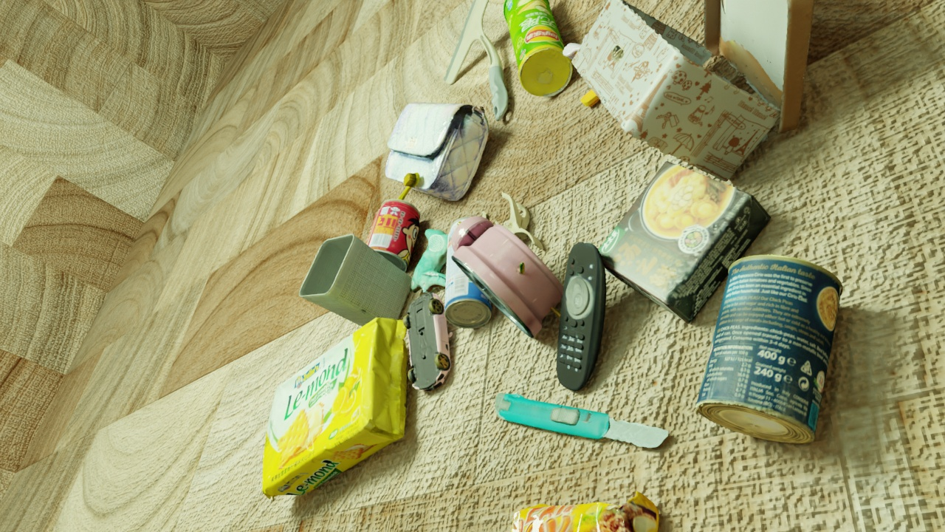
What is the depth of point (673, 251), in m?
0.58
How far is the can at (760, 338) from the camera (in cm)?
46.5
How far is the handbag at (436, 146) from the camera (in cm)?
100.0
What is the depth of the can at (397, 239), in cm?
97.2
